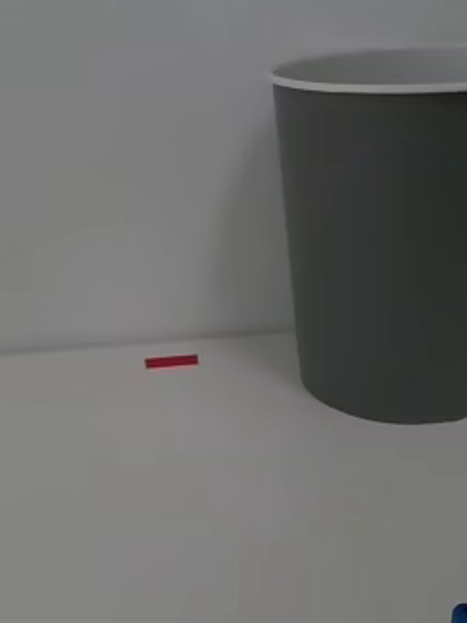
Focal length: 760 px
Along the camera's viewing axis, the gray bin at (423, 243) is 468 millimetres out.
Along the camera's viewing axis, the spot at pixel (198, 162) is 627 millimetres out.
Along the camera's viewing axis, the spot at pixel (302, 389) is 595 millimetres out.
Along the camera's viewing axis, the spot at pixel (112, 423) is 552 millimetres out.
